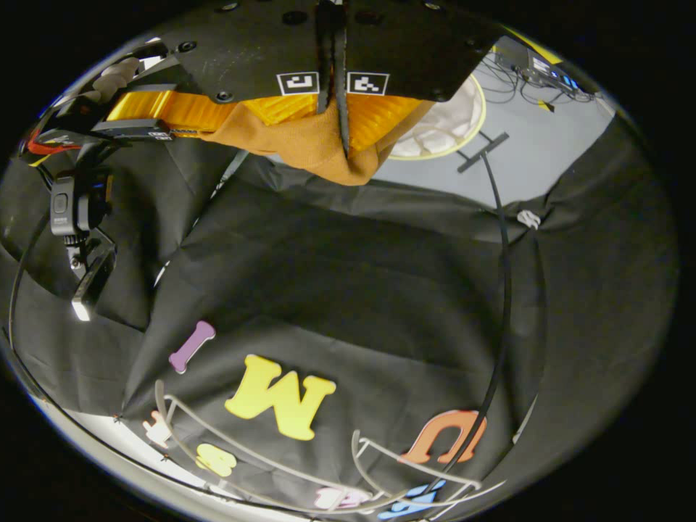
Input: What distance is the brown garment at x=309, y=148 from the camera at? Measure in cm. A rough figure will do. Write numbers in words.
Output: eleven centimetres
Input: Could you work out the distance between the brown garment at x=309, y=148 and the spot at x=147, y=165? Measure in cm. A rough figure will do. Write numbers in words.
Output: one hundred twelve centimetres
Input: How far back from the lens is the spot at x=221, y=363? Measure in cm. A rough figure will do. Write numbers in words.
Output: sixty-nine centimetres
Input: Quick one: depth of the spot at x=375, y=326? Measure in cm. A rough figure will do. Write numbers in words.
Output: seventy-eight centimetres
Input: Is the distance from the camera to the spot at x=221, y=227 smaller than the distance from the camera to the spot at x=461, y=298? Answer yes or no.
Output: no
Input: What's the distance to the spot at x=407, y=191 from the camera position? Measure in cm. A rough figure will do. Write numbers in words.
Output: one hundred eleven centimetres
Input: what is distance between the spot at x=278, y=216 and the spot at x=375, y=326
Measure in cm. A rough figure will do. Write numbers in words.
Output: seventy-five centimetres
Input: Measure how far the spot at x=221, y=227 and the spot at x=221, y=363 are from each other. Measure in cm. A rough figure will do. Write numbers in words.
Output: sixty-nine centimetres
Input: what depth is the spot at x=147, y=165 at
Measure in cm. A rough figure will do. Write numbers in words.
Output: sixty-eight centimetres
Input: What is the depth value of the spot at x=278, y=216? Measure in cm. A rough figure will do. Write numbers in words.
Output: one hundred eleven centimetres
